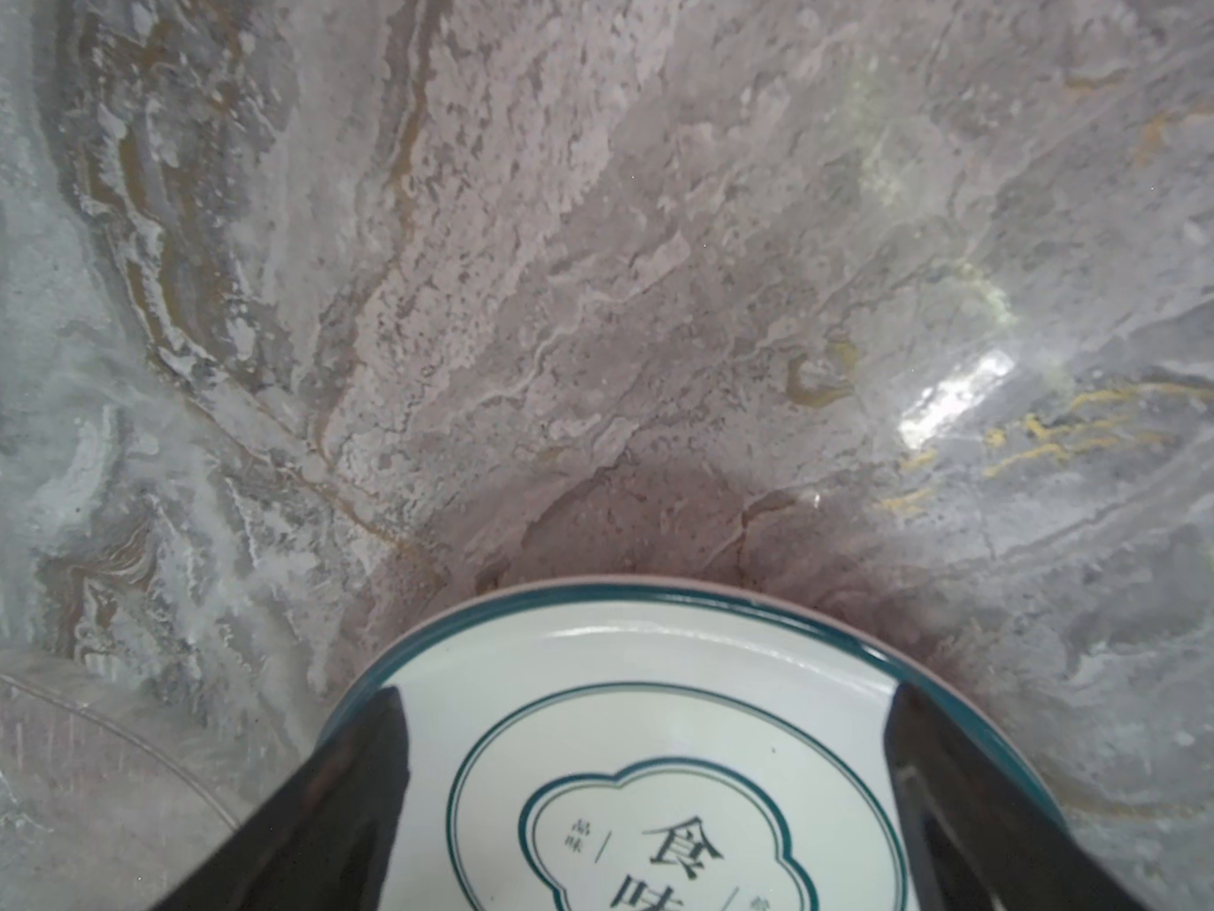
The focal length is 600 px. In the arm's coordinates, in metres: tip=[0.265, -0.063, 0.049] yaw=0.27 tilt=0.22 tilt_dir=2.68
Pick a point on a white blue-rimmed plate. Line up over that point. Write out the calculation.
White blue-rimmed plate: pixel (646, 730)
Going straight down, the gripper lands at: (654, 621)
Error right in the image ≈ -0.003 m
Error up in the image ≈ -0.040 m
Image right, in the arm's axes = (cos(yaw), sin(yaw)) = (cos(0.27), sin(0.27)) = (0.964, 0.267)
Image up, in the arm's axes = (-sin(yaw), cos(yaw)) = (-0.267, 0.964)
Move = error right × image right + error up × image up = -0.003 × (0.964, 0.267) + (-0.040) × (-0.267, 0.964) = (0.008, -0.039) m
Goal = tip + move = (0.265, -0.063) + (0.008, -0.039) = (0.273, -0.102) m
Length of the move = √(0.008² + (-0.039)²) = 0.040 m
Lined up before the move (within 0.02 m)? 0.040 ≥ 0.02, so no
